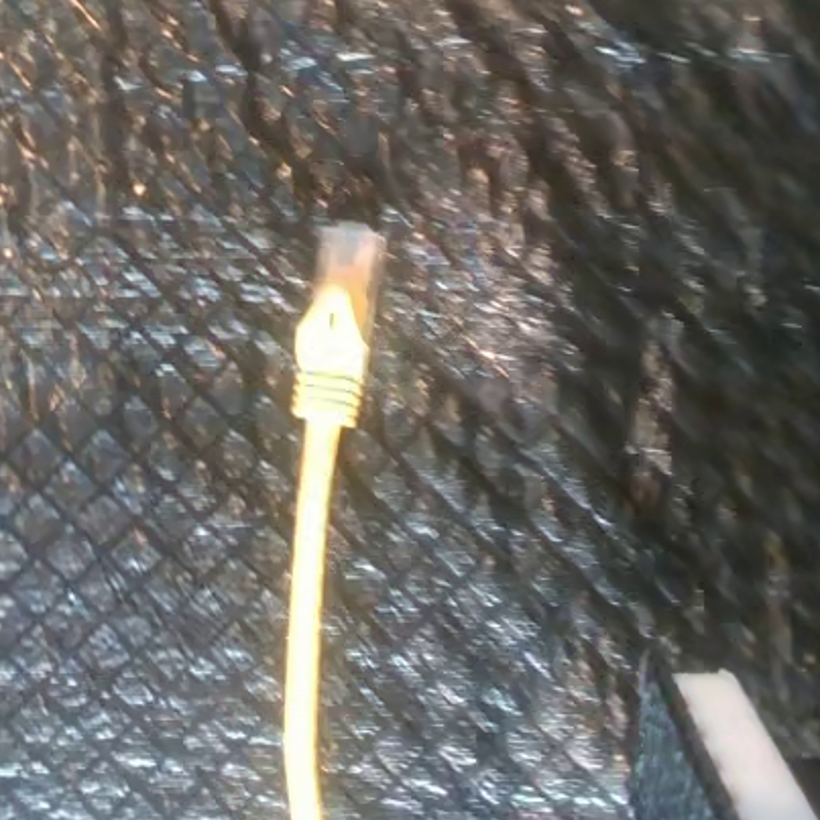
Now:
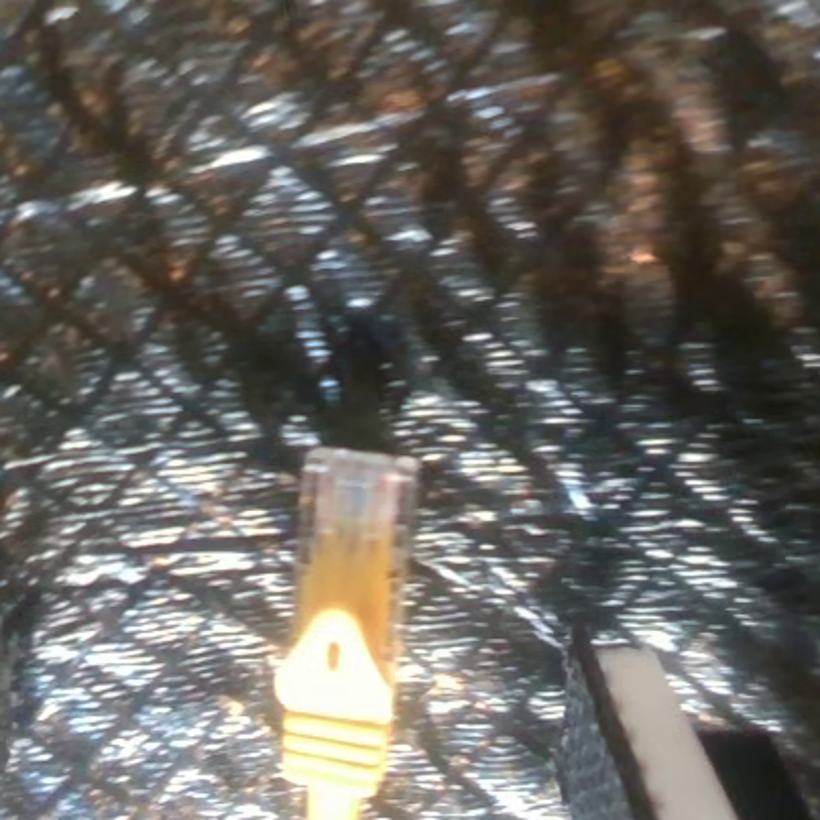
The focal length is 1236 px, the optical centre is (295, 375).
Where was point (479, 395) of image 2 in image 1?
[425, 208]
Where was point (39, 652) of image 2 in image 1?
[157, 337]
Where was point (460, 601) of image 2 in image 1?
[406, 336]
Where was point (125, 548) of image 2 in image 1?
[216, 277]
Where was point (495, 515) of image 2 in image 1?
[430, 283]
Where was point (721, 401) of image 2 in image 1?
[559, 229]
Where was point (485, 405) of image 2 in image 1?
[428, 214]
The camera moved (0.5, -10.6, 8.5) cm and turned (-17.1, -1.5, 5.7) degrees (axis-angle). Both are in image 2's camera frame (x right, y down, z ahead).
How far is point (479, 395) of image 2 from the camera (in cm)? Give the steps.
In image 1: (425, 208)
Lens distortion: small
Corrected for the turn = (425, 208) rotated by (17.1, 1.5, -5.7) degrees = (433, -212)
Shift in y = -212 - 395 = -607 px
Pixels from centre = -212 - 375 = -587 px
Depth = (focal length × move down - pixels from centre × move ahead) / shift = (1236 × (-10.6) - (-587) × 8.5) / (-607) = (-13101.6 - (-4989.5)) / (-607) = -8112.1 / (-607) = 13.4 cm
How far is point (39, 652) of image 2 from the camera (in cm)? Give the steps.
In image 1: (157, 337)
Lens distortion: small
Corrected for the turn = (157, 337) rotated by (17.1, 1.5, -5.7) degrees = (161, -33)
Shift in y = -33 - 652 = -685 px
Pixels from centre = -33 - 375 = -408 px
Depth = (focal length × move down - pixels from centre × move ahead) / shift = (1236 × (-10.6) - (-408) × 8.5) / (-685) = (-13101.6 - (-3468)) / (-685) = -9633.6 / (-685) = 14.1 cm
